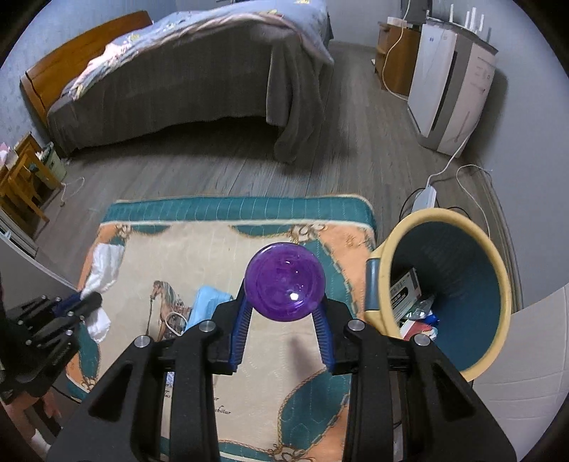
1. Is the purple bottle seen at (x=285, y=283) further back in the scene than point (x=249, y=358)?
No.
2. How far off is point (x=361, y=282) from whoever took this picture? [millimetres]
255 millimetres.
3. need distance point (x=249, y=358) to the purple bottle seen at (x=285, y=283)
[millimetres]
185 millimetres.
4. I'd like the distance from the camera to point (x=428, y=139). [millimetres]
732 millimetres.
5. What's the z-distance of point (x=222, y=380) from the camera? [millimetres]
210 millimetres.
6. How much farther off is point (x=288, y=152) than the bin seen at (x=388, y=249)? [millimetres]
462 millimetres.
